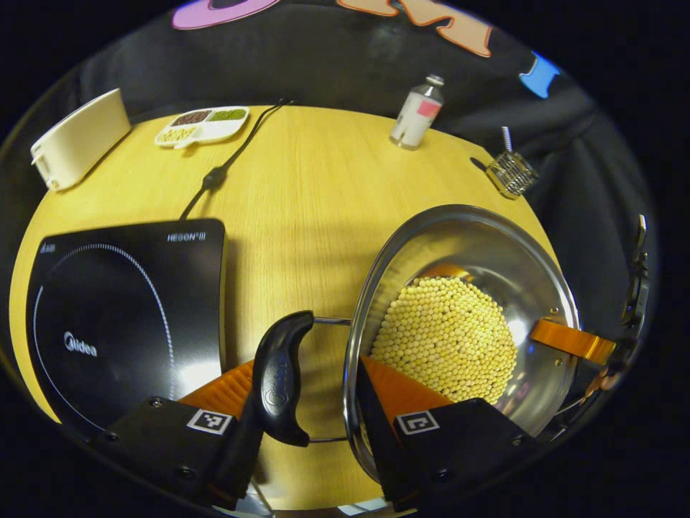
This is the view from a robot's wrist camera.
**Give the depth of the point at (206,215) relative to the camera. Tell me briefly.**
Roughly 8.3 in.

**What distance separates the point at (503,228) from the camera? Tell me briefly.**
Maybe 6.9 in.

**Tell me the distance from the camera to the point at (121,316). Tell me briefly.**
Close to 4.0 in.

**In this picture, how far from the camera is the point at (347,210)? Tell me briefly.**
I'd say 10.2 in.

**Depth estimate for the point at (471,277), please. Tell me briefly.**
Roughly 8.5 in from the viewpoint.

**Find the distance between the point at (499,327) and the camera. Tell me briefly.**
Depth: 7.9 in.

